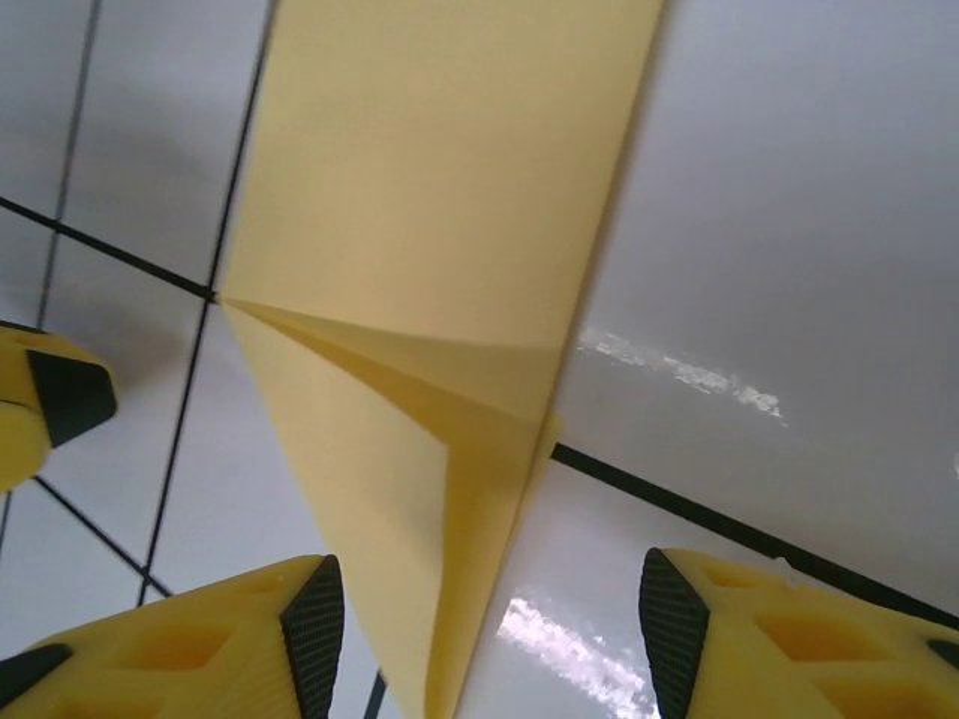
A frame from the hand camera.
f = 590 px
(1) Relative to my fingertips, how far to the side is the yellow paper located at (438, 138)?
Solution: About 0.5 in to the left.
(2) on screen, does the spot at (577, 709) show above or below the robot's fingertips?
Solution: The spot at (577, 709) appears below the robot's fingertips in the photo.
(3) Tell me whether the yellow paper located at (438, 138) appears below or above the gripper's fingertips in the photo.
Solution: The yellow paper located at (438, 138) appears above the gripper's fingertips in the photo.
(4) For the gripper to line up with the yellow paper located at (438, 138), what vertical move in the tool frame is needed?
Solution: You need 2.3 in up.
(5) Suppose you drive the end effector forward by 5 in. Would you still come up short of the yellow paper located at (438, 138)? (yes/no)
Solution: no
